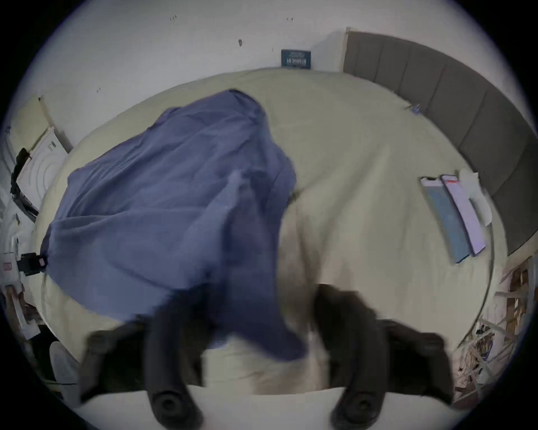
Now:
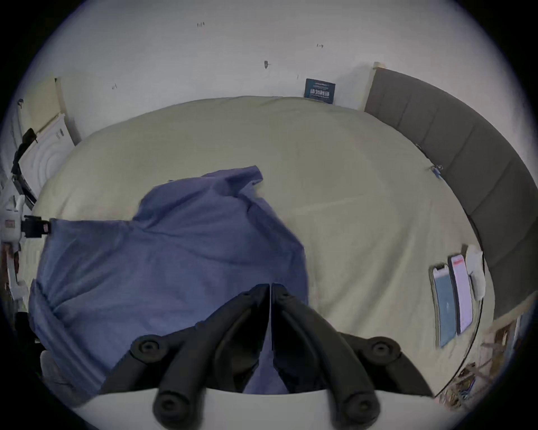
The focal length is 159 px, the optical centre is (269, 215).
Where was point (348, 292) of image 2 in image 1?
[321, 186]
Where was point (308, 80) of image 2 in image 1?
[283, 51]
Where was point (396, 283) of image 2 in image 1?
[378, 184]
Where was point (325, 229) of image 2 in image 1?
[292, 141]
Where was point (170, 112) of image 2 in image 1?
[154, 99]
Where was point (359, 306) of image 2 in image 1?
[337, 200]
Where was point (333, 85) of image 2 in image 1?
[308, 52]
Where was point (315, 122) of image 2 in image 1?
[288, 80]
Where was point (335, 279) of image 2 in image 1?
[304, 175]
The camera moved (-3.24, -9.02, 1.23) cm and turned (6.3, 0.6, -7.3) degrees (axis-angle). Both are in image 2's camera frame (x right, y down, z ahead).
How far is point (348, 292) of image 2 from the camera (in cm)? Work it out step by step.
Match in image 1: (321, 186)
Lens distortion: too large to triangulate
Depth by eye ≈ 14.8 cm
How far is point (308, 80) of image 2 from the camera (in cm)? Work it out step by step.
Match in image 1: (283, 51)
Lens distortion: too large to triangulate
Depth by eye ≈ 64.4 cm
